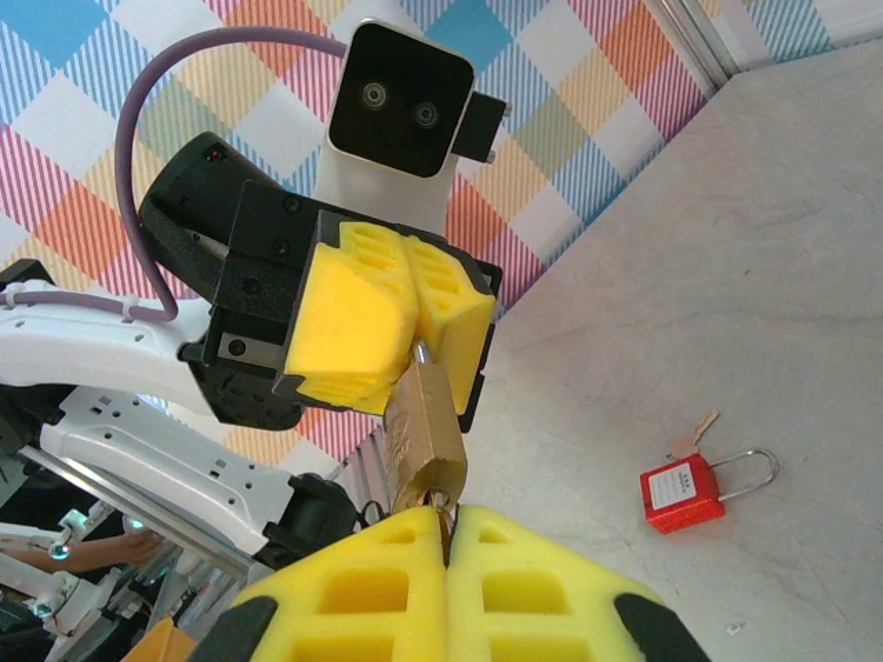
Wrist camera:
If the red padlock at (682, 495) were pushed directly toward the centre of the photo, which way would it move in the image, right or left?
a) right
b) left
b) left
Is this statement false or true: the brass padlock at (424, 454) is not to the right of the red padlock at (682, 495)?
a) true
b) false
a) true
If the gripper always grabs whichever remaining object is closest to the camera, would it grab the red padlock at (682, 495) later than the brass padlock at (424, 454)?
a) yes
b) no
a) yes
